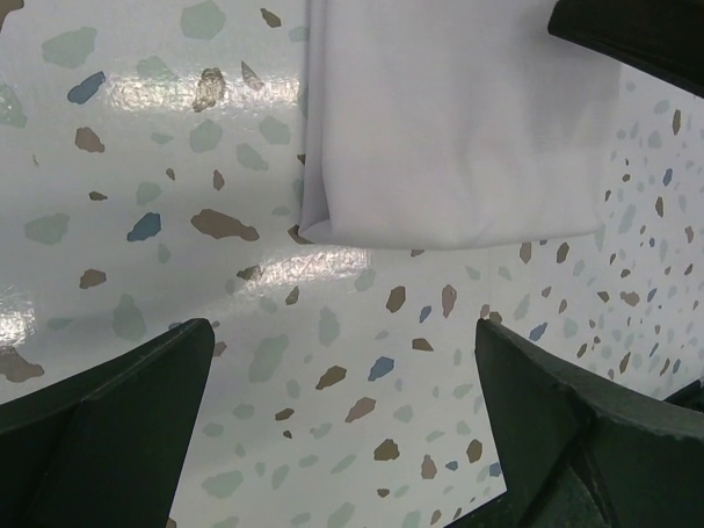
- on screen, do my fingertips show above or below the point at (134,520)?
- Above
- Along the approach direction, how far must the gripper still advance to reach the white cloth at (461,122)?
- 5.3 inches
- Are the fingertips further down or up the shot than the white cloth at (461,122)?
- Down
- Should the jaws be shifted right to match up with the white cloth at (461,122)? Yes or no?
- Yes
